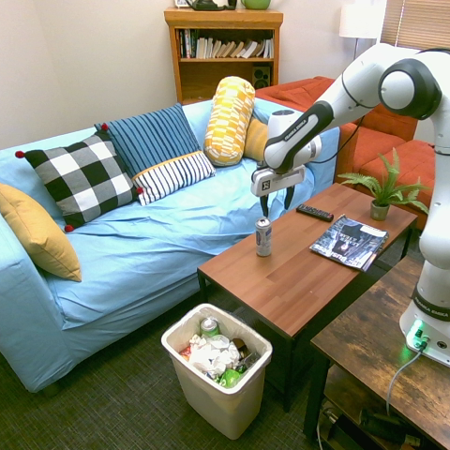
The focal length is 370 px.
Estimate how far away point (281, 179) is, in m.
1.18
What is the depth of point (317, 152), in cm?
104.7
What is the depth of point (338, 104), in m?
0.85
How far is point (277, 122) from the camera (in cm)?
105.3
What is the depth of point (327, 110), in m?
0.85
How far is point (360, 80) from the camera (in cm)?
79.1
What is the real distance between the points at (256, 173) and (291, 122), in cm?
18.7
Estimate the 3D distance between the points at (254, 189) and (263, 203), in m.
0.08
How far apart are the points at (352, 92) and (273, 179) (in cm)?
41.6
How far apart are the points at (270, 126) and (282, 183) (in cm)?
19.8
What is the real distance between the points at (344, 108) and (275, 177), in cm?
37.5
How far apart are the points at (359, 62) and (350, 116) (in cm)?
11.9
